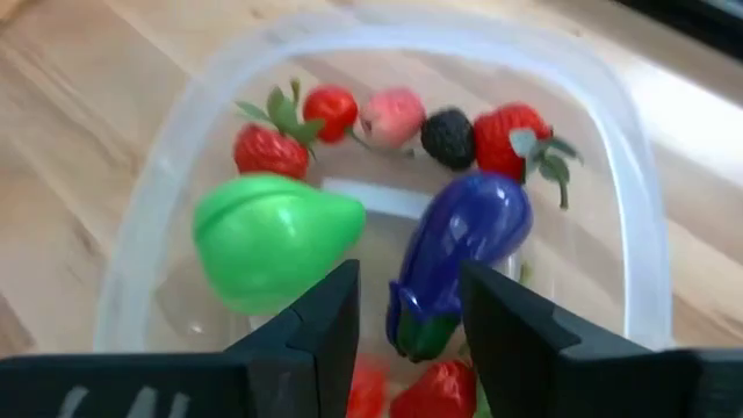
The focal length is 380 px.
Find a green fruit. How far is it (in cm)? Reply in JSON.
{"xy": [276, 228], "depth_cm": 12.0}
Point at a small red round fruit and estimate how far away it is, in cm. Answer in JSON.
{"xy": [331, 106], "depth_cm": 16.6}
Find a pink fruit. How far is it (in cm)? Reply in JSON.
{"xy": [392, 112], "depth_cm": 16.3}
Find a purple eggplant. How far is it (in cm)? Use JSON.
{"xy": [478, 220], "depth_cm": 12.6}
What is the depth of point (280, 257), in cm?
11.9
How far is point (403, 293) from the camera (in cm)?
12.6
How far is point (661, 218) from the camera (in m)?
0.162
